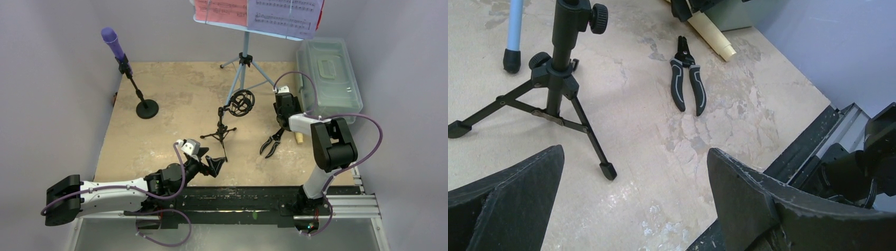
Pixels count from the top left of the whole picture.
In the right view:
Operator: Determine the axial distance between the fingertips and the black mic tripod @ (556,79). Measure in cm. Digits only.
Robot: 8.9
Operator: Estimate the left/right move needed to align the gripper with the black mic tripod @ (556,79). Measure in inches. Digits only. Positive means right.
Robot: -2.9
